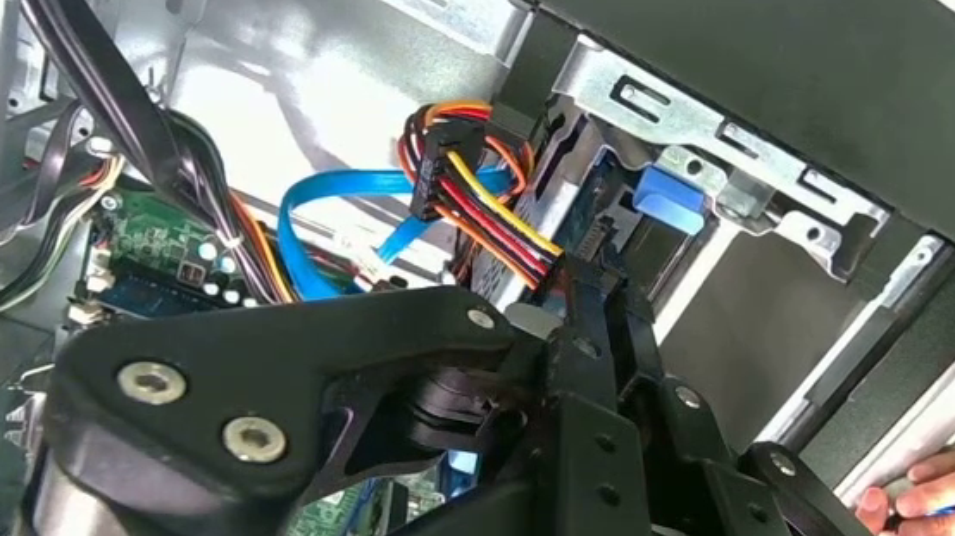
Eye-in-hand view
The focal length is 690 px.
What's the camera's distance to the blue carrier? (in cm) No need to be exact.
16

